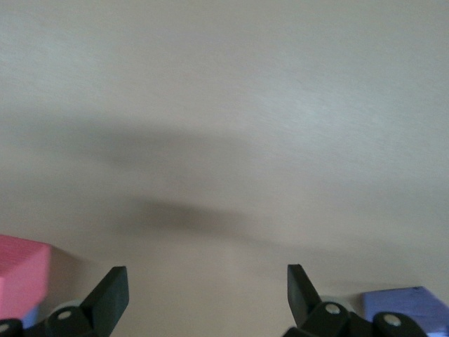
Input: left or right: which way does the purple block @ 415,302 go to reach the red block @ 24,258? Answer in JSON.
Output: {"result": "left"}
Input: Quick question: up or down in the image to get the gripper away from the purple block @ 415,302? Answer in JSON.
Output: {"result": "up"}
